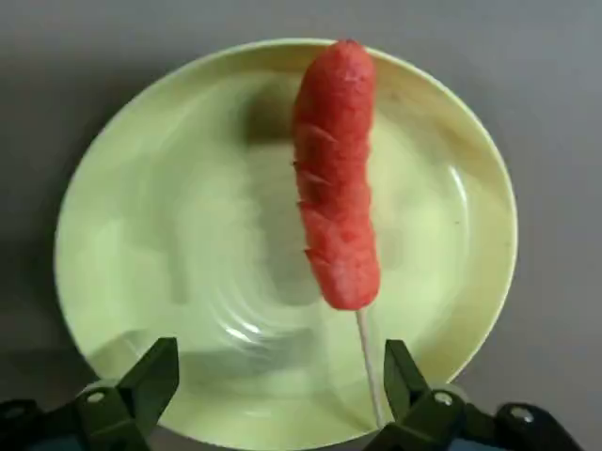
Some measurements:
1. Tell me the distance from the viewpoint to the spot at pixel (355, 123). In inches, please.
4.5 inches
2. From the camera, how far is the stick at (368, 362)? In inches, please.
6.9 inches
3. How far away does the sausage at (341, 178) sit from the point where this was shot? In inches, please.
4.8 inches
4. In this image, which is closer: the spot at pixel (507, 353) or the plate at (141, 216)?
the plate at (141, 216)
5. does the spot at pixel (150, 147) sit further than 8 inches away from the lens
no
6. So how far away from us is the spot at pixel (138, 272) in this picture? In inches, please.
6.0 inches
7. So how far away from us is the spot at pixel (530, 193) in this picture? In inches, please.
6.6 inches
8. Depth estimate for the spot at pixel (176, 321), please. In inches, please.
6.4 inches
